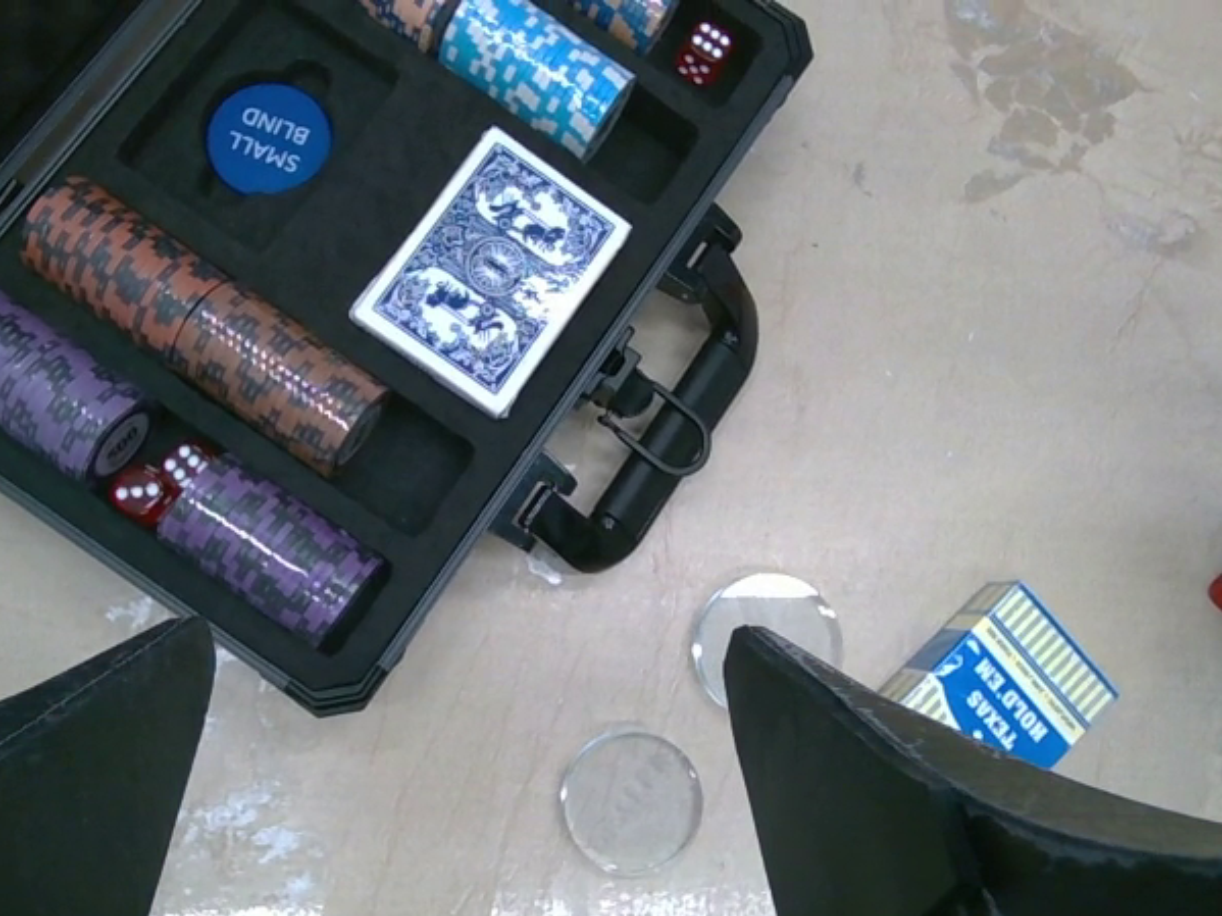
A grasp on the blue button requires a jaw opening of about forty-nine millimetres.
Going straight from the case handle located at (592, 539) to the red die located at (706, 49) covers two hundred six millimetres.
